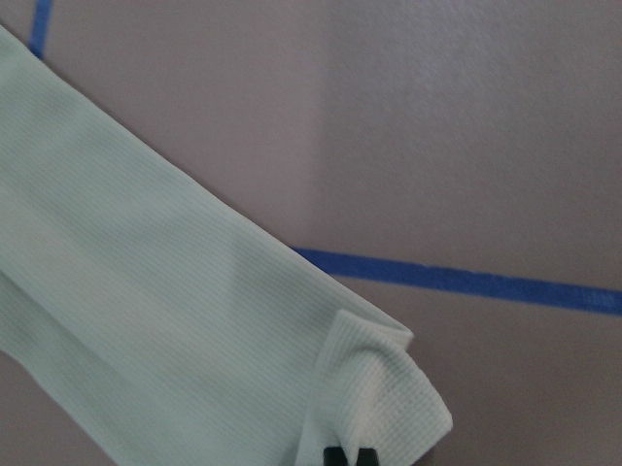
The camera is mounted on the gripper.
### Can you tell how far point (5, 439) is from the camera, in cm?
22.3cm

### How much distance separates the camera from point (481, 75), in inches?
7.8in

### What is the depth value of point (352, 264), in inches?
7.9in

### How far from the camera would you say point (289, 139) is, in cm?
21.1cm

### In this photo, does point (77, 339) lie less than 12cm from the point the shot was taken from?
No

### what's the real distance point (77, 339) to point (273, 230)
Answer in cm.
11.1cm

